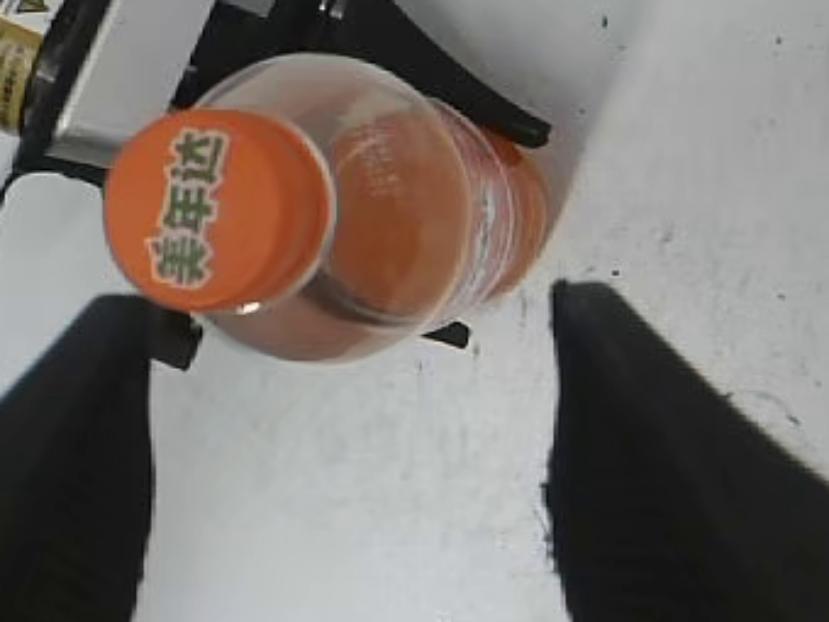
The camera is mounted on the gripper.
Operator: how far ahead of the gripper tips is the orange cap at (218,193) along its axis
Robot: I'd say 1.8 in.
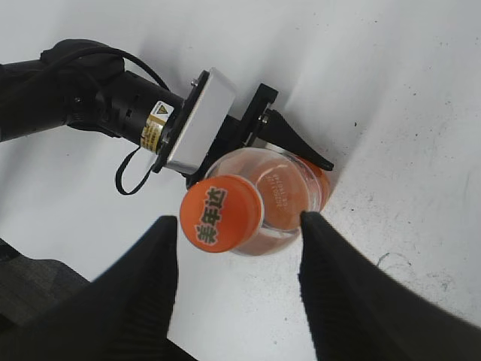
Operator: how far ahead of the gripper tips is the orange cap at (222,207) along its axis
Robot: I'd say 0.7 in.
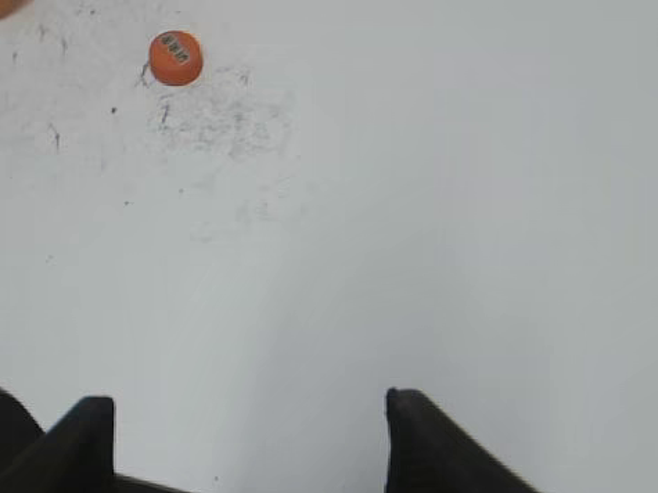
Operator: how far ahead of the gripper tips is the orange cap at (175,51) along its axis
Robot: I'd say 11.9 in.
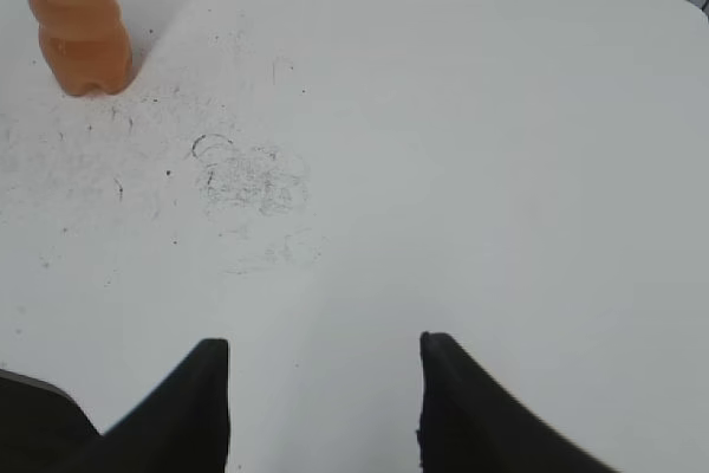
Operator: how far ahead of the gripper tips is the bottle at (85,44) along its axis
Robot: I'd say 12.6 in.
